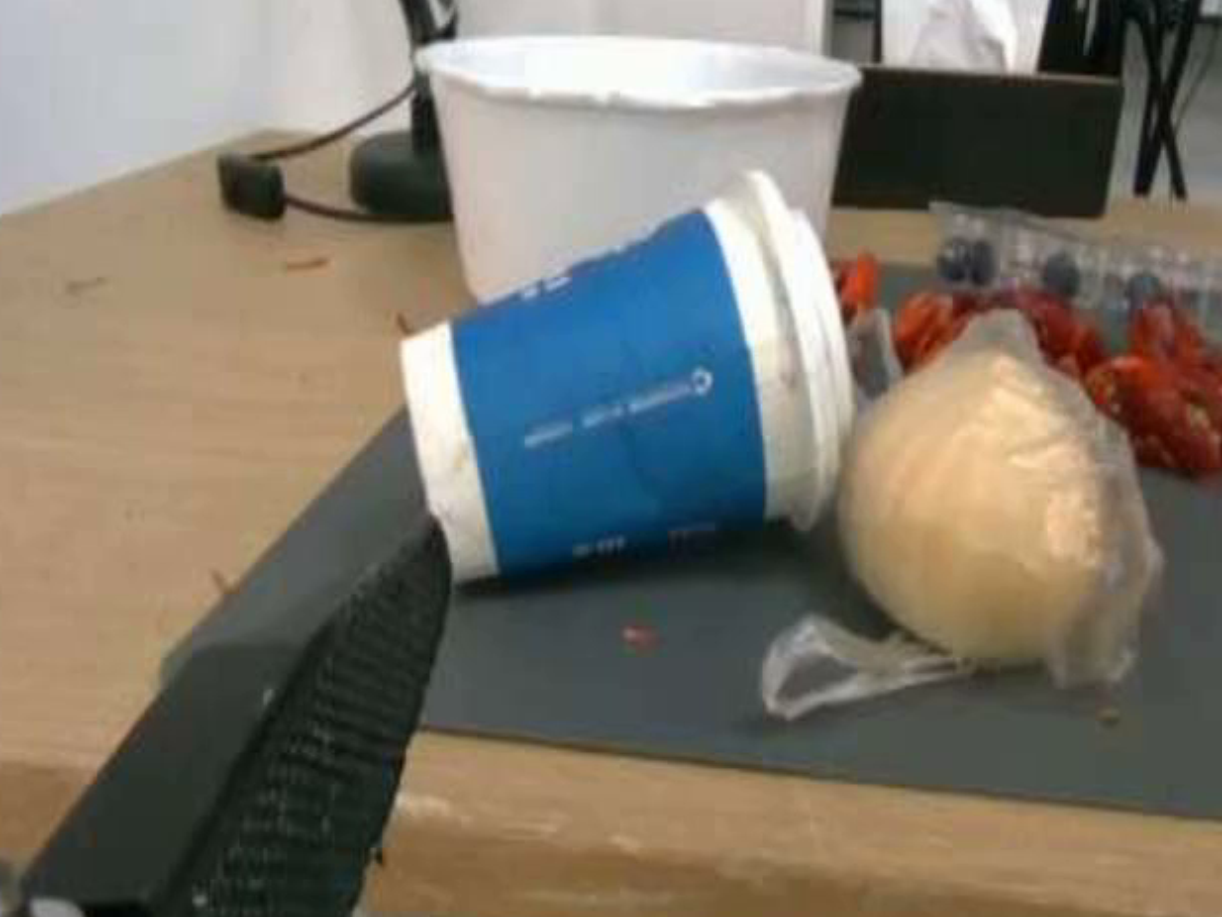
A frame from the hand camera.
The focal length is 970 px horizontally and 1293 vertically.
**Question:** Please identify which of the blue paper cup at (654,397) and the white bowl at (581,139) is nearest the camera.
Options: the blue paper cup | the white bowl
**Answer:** the blue paper cup

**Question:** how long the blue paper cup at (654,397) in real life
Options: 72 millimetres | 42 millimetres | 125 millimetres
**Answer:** 125 millimetres

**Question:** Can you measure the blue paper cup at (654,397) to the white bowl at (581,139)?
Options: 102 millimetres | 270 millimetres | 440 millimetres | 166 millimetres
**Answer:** 166 millimetres

